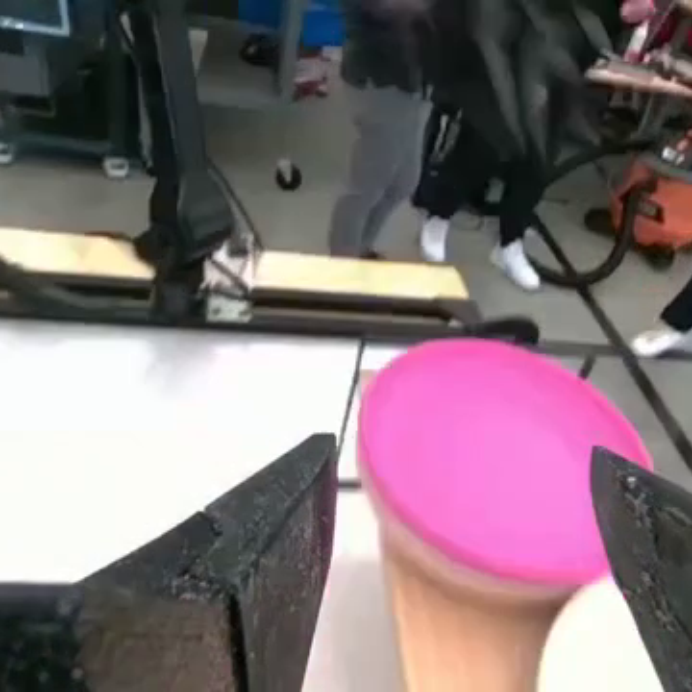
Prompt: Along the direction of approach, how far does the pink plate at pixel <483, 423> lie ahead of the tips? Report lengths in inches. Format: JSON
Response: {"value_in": 10.4}

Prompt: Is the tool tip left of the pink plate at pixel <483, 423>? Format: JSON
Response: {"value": true}

